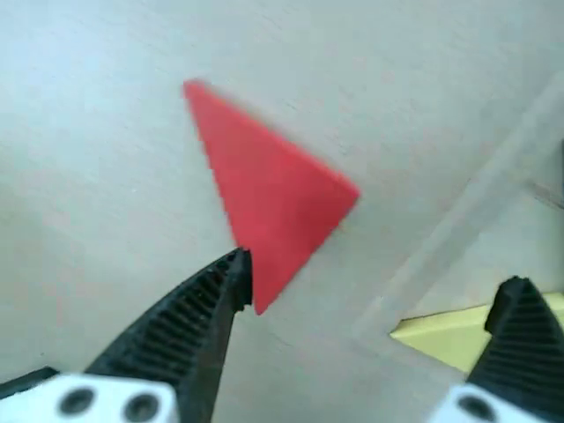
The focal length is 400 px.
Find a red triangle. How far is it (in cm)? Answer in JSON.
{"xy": [285, 200], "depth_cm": 15.4}
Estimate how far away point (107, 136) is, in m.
0.147
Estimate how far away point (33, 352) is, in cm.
19.6
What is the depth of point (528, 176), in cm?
14.3
